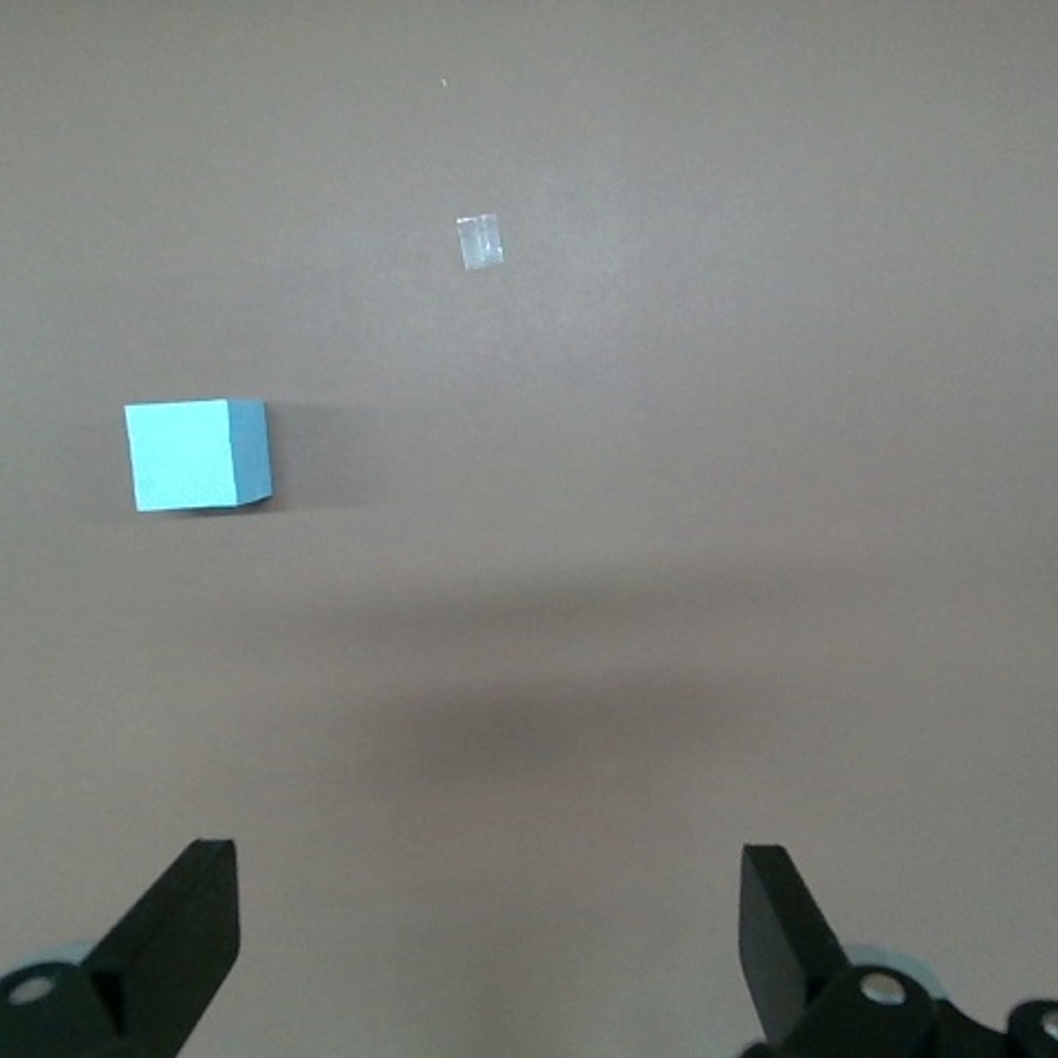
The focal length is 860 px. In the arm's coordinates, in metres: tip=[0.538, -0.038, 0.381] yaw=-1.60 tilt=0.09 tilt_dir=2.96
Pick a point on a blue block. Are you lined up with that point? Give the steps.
Blue block: pixel (199, 452)
Where the gripper would land: (539, 526)
Offset right in the image ~ -0.189 m
Offset up in the image ~ 0.057 m
Image right, in the arm's axes = (cos(yaw), sin(yaw)) = (cos(-1.60), sin(-1.60)) = (-0.029, -1.000)
Image up, in the arm's axes = (-sin(yaw), cos(yaw)) = (1.000, -0.029)
Move = offset right * image right + offset up * image up = -0.189 * (-0.029, -1.000) + 0.057 * (1.000, -0.029) = (0.062, 0.187) m
New position = tip + move = (0.538, -0.038) + (0.062, 0.187) = (0.600, 0.149) m
Length of the move = sqrt(0.062**2 + 0.187**2) = 0.197 m
Lined up (within 0.02 m)? 0.197 >= 0.02, so no
